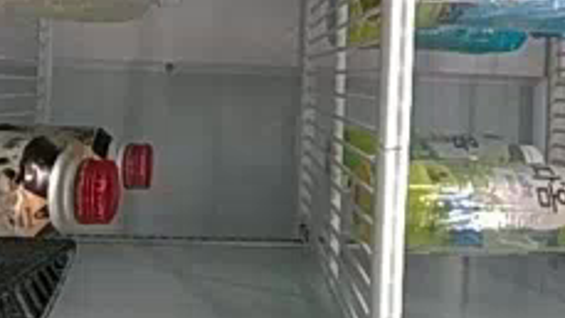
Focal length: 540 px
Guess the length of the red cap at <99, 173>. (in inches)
My estimate is 1.4 in.

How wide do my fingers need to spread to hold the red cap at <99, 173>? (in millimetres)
Somewhere near 23 mm.

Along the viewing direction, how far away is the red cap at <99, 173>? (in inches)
Maybe 11.9 in.

